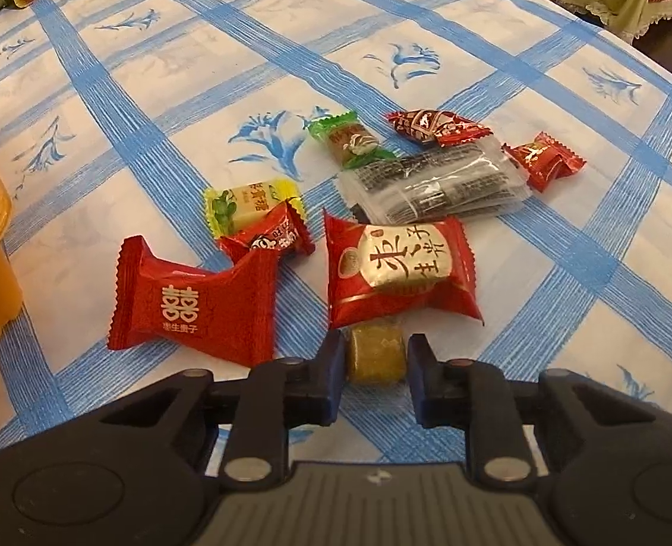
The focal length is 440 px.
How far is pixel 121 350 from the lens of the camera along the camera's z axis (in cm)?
17.7

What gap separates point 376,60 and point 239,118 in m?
0.105

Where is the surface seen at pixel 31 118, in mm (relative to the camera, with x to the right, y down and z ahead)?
(-234, -108, 261)

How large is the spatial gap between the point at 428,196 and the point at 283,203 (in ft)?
0.207

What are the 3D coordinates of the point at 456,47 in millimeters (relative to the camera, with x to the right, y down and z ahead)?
(87, -167, 290)

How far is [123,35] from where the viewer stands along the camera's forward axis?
0.311m

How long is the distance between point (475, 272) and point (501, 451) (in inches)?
5.46

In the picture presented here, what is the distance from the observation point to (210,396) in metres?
0.094

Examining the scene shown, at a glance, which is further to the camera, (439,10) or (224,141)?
(439,10)

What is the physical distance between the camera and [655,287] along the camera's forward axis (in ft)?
0.615

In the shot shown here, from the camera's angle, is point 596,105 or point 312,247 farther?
point 596,105

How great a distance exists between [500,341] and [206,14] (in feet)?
1.116

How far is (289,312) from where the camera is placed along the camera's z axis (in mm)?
186

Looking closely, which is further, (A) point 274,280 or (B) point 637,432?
(A) point 274,280

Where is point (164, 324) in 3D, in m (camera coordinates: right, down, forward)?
(-0.065, 0.020, 0.159)

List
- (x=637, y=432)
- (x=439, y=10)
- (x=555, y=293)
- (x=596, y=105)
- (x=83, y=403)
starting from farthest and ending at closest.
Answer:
(x=439, y=10) > (x=596, y=105) > (x=555, y=293) > (x=83, y=403) > (x=637, y=432)

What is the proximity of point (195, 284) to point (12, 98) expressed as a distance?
0.293m

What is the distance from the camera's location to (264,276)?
171 mm

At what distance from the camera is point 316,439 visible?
160 millimetres

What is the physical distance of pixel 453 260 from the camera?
0.551ft

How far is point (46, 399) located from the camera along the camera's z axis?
16.3 centimetres

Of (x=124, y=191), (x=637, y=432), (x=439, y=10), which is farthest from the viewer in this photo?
(x=439, y=10)

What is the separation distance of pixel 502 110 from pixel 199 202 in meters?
0.191
